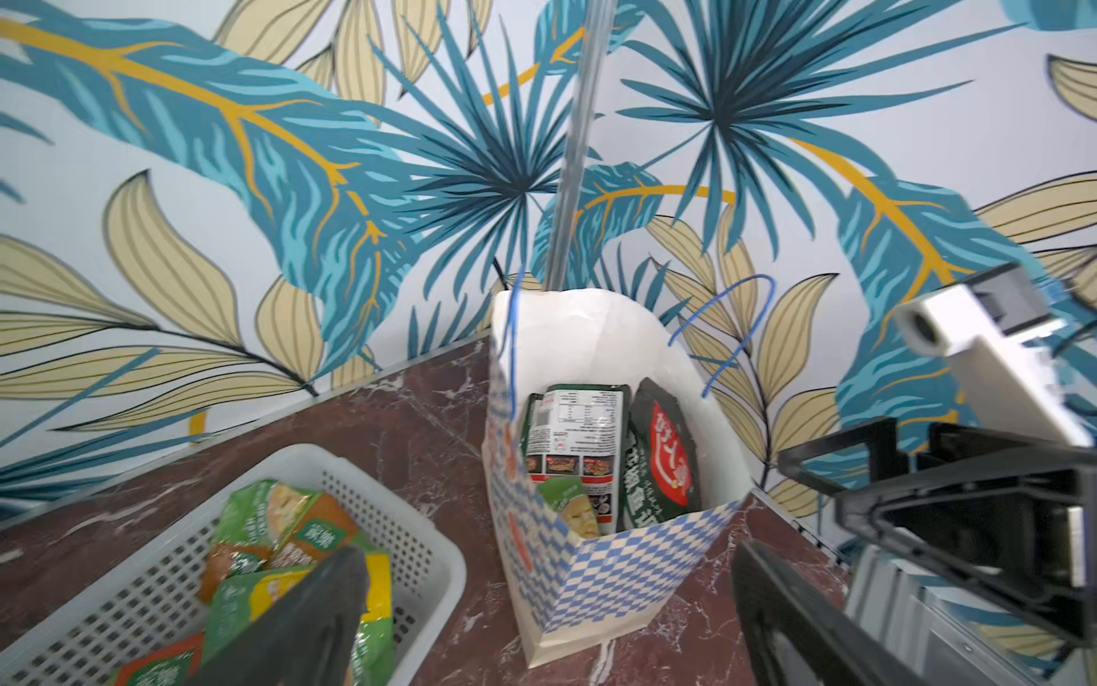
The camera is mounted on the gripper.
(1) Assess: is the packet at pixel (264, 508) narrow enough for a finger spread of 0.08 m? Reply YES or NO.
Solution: YES
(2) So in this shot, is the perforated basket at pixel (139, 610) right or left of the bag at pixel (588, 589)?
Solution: Left
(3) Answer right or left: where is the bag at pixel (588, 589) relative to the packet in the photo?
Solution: Right
